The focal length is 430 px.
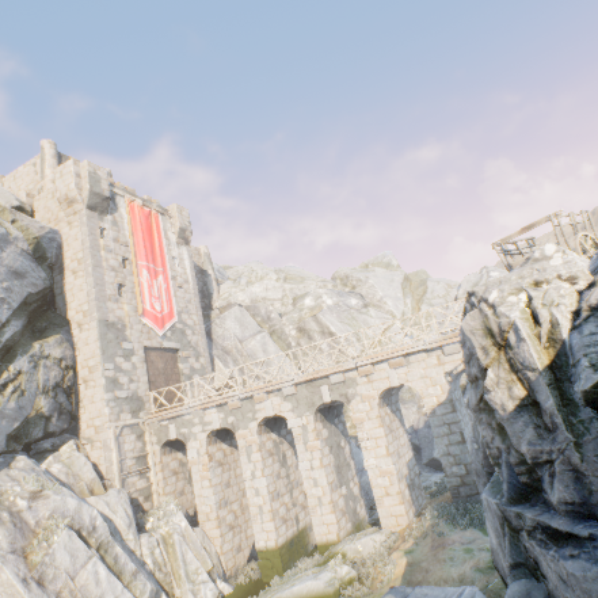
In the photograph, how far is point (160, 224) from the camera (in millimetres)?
29586

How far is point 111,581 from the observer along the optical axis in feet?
50.7

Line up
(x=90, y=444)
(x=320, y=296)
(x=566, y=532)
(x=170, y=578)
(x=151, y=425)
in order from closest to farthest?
(x=566, y=532) < (x=170, y=578) < (x=90, y=444) < (x=151, y=425) < (x=320, y=296)

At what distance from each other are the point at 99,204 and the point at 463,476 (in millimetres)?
22961

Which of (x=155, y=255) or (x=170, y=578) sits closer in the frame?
(x=170, y=578)

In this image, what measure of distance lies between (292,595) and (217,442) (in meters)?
9.77

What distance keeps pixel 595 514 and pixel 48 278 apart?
23.7 meters

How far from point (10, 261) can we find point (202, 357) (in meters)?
13.1

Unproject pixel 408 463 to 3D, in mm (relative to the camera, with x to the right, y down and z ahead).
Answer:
(4971, 7466, 19870)

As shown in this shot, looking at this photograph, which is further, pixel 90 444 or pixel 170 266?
pixel 170 266

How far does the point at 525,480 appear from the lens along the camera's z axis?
8.93 metres

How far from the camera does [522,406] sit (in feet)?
27.3

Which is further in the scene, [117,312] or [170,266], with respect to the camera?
[170,266]

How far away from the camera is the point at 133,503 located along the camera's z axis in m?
21.0

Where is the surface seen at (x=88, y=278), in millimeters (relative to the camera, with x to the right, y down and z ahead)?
(-11288, -1084, 23073)

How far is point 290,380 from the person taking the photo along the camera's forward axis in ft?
65.1

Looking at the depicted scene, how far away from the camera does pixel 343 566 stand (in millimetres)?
14412

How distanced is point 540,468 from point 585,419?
5.91 feet

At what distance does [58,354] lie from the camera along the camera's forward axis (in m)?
21.3

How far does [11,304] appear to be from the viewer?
18.8 meters

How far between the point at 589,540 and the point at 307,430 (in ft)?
44.0

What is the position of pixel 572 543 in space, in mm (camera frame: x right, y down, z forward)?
(4437, 3963, 7142)

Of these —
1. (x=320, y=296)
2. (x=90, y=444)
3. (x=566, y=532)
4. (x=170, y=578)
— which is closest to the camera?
(x=566, y=532)
